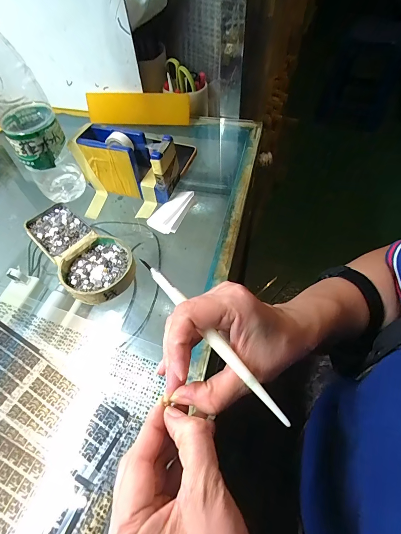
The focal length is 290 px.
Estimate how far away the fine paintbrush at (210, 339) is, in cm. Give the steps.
Edges: (139, 260), (290, 423)
Physical size across the view ≈ 15.3 cm
Size in the image = √((290 - 139)² + (423 - 260)²) = 222 px
Depth = focal length · physical size / size in the image = 290 · 15.3 / 222 = 20.0 cm
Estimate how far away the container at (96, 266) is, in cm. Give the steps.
Edges: (66, 291), (130, 249)
Physical size across the view ≈ 8.9 cm
Size in the image = √((130 - 66)² + (291 - 249)²) = 77 px
Depth = focal length · physical size / size in the image = 290 · 8.9 / 77 = 33.5 cm
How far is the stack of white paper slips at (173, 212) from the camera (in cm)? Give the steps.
Edges: (155, 230), (193, 192)
Physical size across the view ≈ 7.2 cm
Size in the image = √((193 - 155)² + (230 - 192)²) = 54 px
Depth = focal length · physical size / size in the image = 290 · 7.2 / 54 = 38.7 cm
